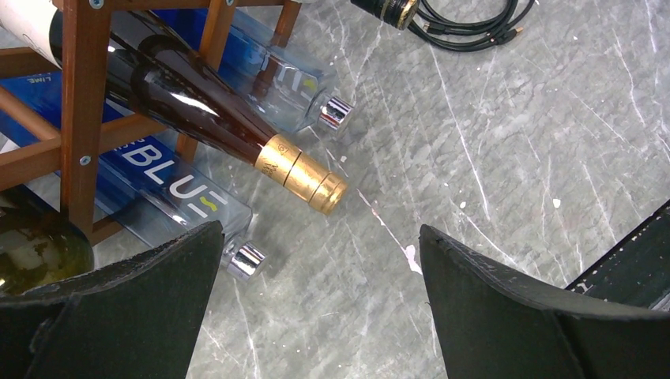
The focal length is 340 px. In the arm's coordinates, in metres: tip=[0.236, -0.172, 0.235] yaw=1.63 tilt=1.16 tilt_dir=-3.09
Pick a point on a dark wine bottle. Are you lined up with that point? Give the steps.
Dark wine bottle: at (197, 103)
Going straight down, the gripper lands at: (325, 263)
Offset right in the picture ≈ -0.087 m
Offset up in the picture ≈ 0.096 m
Picture right, in the arm's axes = (cos(yaw), sin(yaw)) = (cos(1.63), sin(1.63)) = (-0.059, 0.998)
Picture up, in the arm's axes = (-sin(yaw), cos(yaw)) = (-0.998, -0.059)
Move = offset right · picture right + offset up · picture up = -0.087 · (-0.059, 0.998) + 0.096 · (-0.998, -0.059) = (-0.091, -0.092) m
Goal = tip + move = (0.236, -0.172) + (-0.091, -0.092) = (0.145, -0.264) m
Distance to move = √((-0.091)² + (-0.092)²) = 0.129 m
Lined up (within 0.02 m)? 0.129 ≥ 0.02, so no
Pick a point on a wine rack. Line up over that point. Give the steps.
Wine rack: at (80, 95)
Going straight down, the gripper lands at: (325, 263)
Offset right in the picture ≈ -0.141 m
Offset up in the picture ≈ 0.082 m
Picture right, in the arm's axes = (cos(yaw), sin(yaw)) = (cos(1.63), sin(1.63)) = (-0.059, 0.998)
Picture up, in the arm's axes = (-sin(yaw), cos(yaw)) = (-0.998, -0.059)
Move = offset right · picture right + offset up · picture up = -0.141 · (-0.059, 0.998) + 0.082 · (-0.998, -0.059) = (-0.074, -0.146) m
Goal = tip + move = (0.236, -0.172) + (-0.074, -0.146) = (0.162, -0.318) m
Distance to move = √((-0.074)² + (-0.146)²) = 0.164 m
Lined up to begin with (within 0.02 m)? 0.164 ≥ 0.02, so no
